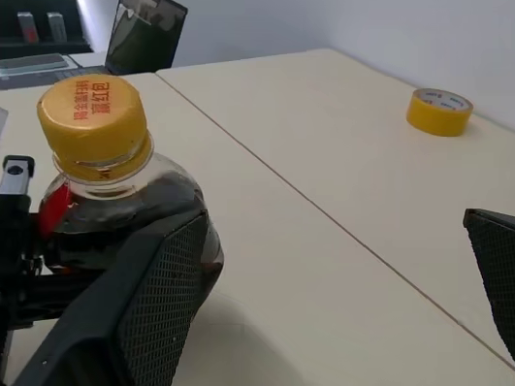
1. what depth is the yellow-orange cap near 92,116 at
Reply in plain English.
The camera sees the yellow-orange cap near 92,116 at a depth of 11.0 centimetres.
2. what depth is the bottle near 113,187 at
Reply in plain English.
The camera sees the bottle near 113,187 at a depth of 12.8 centimetres.
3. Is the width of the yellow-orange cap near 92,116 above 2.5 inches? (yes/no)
no
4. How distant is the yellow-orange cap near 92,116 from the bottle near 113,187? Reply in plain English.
From the bottle near 113,187 to the yellow-orange cap near 92,116 it is 2.8 centimetres.
